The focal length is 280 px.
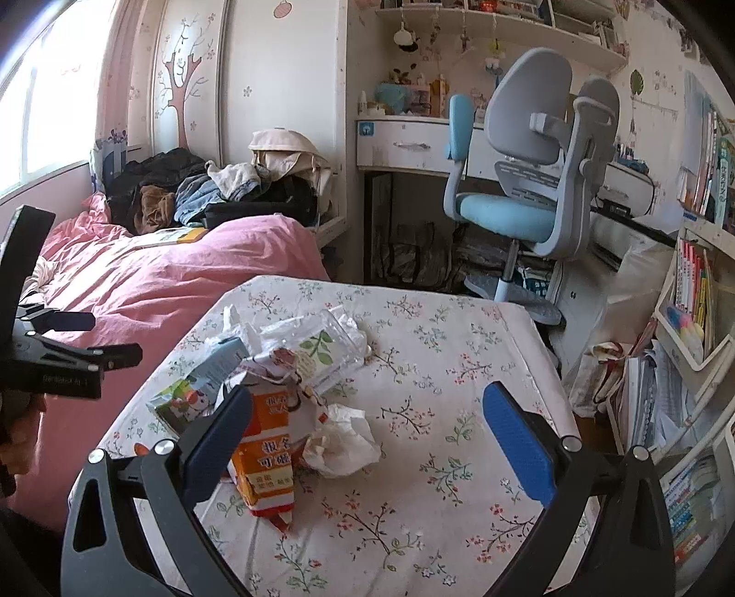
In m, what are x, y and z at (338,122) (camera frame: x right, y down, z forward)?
(-0.103, -0.673, 0.859)

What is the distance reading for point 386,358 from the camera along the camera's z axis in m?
0.34

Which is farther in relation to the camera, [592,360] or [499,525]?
[592,360]

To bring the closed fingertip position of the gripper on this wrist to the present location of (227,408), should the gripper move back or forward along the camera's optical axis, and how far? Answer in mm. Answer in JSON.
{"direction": "back", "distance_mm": 42}

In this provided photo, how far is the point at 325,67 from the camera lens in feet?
2.49

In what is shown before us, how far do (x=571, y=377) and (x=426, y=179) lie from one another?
1.18 metres

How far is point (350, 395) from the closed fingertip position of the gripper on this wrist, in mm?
168

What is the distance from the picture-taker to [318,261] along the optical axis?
701 millimetres

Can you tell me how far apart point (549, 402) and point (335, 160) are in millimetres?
994

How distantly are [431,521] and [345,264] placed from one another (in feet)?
3.49

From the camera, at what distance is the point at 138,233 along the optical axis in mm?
832

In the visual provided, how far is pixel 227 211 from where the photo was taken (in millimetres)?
724

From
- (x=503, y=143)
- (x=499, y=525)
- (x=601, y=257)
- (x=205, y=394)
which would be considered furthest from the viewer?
(x=601, y=257)

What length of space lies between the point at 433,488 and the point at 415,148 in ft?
3.29

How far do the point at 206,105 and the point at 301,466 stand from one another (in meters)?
1.49

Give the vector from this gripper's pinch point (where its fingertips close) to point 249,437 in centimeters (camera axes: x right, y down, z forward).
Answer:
(-8.3, 5.3, 4.0)

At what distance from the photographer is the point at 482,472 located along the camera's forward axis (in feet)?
0.67

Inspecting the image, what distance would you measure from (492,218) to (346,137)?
616 millimetres

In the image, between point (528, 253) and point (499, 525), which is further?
point (528, 253)

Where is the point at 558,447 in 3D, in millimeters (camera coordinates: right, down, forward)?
(57, 42, 63)

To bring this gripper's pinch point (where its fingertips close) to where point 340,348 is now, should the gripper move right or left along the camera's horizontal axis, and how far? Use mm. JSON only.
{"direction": "left", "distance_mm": 22}

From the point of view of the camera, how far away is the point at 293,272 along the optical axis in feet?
2.01

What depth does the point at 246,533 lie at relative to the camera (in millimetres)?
151

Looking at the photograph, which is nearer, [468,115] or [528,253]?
[468,115]

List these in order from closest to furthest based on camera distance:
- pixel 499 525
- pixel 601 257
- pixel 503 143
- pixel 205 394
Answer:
pixel 499 525
pixel 205 394
pixel 503 143
pixel 601 257

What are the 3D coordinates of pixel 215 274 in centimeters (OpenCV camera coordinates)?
(-28.2, -6.3, 46.8)

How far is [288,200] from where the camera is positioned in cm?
83.7
